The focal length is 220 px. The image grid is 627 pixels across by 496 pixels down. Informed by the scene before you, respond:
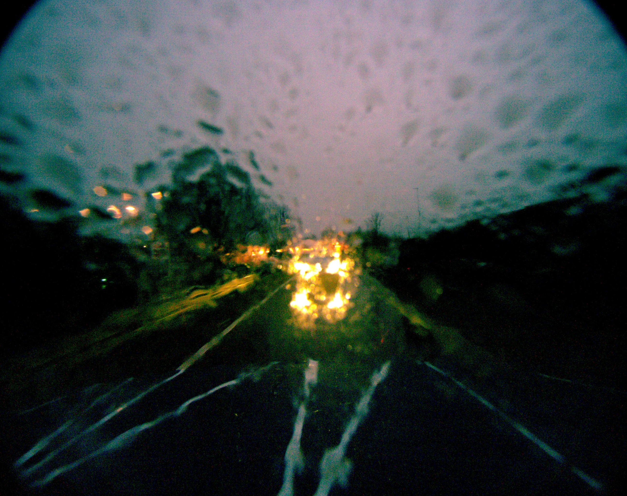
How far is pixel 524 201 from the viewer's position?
12.1 metres

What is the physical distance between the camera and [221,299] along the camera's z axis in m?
5.35

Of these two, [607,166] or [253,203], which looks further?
[607,166]

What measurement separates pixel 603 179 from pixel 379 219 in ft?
155

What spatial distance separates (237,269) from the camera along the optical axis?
1315 inches

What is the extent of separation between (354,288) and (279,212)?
17521mm

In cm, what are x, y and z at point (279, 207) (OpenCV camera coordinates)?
(-368, -449, 2310)

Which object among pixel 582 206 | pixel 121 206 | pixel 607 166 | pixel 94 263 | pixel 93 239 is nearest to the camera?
pixel 93 239

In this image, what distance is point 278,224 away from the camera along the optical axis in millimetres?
23371

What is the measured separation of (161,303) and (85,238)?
15.7 metres

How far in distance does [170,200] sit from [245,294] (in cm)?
514

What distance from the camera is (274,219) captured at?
2264cm

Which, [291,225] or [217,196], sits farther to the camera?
[291,225]

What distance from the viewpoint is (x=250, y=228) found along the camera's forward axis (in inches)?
467

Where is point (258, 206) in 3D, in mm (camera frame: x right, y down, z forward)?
(-2940, -2322, 11560)

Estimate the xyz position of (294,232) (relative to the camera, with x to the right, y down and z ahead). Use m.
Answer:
(-2.09, -1.83, 22.74)

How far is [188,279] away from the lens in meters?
26.3

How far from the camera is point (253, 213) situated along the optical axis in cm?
1038

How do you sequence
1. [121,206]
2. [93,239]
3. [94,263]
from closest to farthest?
[93,239]
[94,263]
[121,206]

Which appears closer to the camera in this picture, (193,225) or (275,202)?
(193,225)

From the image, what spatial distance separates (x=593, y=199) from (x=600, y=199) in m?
0.21

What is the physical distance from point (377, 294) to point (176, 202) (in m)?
8.98

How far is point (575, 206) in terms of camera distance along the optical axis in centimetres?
968
